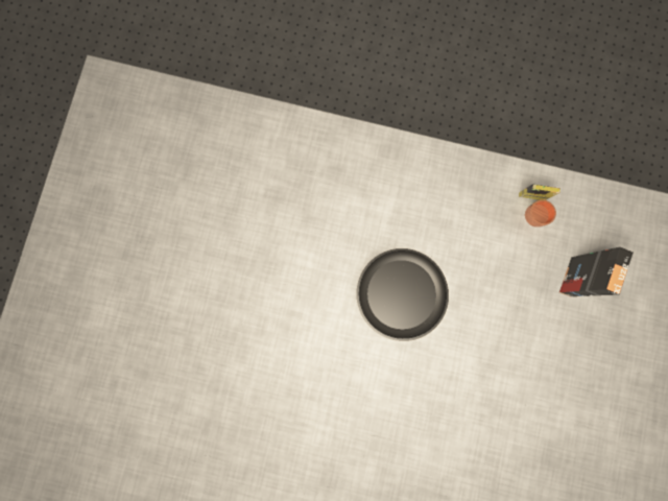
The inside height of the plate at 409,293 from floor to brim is 0.8 cm.
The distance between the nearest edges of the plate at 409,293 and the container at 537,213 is 15.9 cm.
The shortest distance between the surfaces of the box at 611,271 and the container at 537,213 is 6.3 cm.
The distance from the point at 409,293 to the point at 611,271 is 27.1 cm.
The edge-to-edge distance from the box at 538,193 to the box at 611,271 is 9.7 cm.
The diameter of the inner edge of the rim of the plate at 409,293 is 13.4 cm.
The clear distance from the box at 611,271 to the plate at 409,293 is 17.3 cm.
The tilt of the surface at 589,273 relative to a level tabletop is 90 degrees.
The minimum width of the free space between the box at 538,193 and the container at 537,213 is 0.5 cm.
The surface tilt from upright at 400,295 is 90 degrees.
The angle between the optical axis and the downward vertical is 7 degrees.
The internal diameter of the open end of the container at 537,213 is 3.5 cm.
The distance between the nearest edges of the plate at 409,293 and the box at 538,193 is 17.3 cm.
